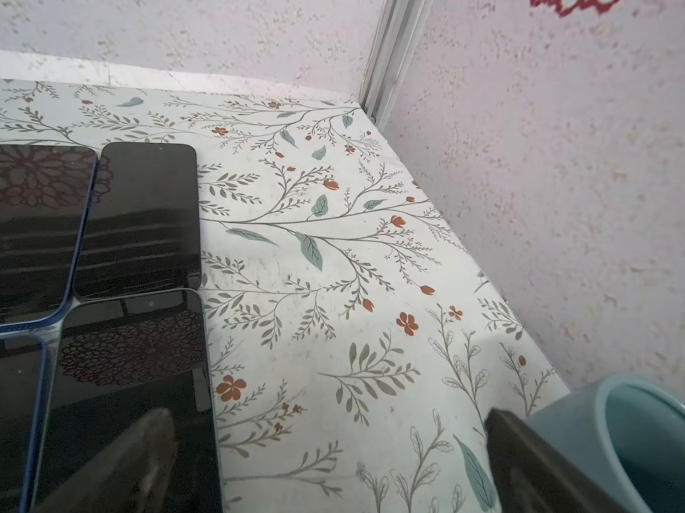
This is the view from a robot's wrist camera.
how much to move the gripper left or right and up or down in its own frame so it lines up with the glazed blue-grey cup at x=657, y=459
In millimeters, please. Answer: It's 174 millimeters to the right and 87 millimeters down in the gripper's frame.
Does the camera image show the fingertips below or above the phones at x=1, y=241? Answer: The fingertips appear below the phones at x=1, y=241 in the camera image.
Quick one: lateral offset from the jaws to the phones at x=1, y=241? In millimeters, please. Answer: Should be 205 millimeters to the left.
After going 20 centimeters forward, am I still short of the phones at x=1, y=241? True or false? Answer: false
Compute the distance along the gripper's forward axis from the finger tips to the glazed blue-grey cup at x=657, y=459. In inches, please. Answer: 1.9 inches ahead.
